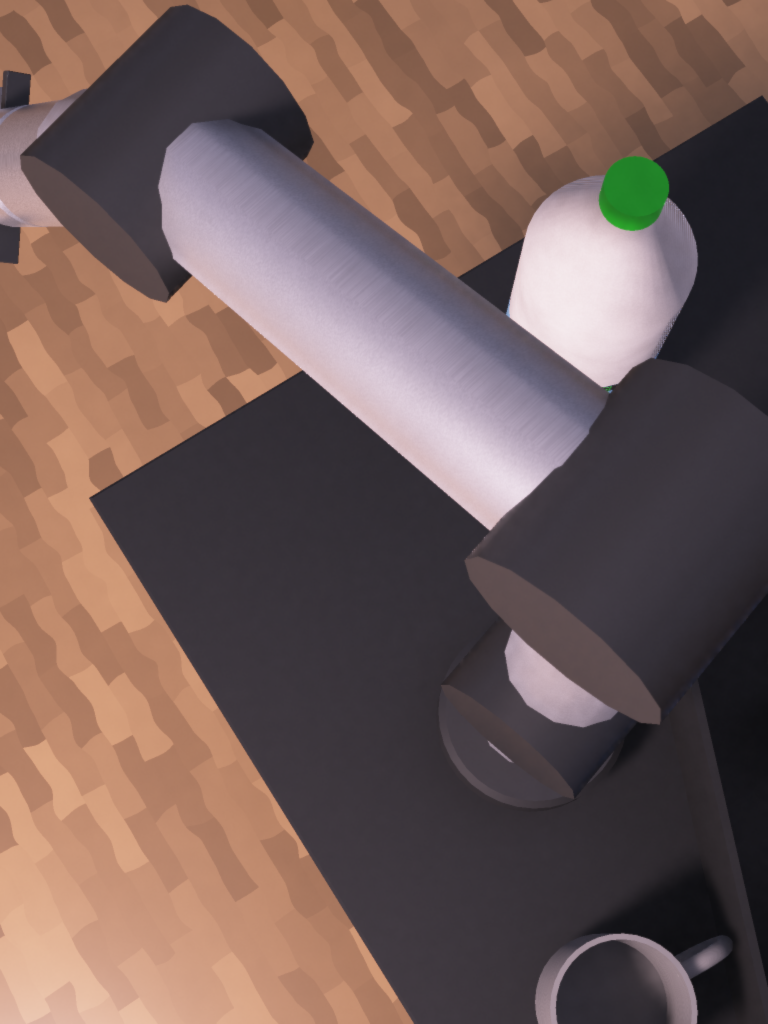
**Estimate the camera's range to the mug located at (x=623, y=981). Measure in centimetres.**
95.7 cm.

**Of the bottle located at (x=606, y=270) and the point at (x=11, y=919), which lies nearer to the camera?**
The bottle located at (x=606, y=270).

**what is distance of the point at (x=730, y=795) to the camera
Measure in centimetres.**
98.6 cm.

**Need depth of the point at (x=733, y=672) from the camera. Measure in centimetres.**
100.5 cm.

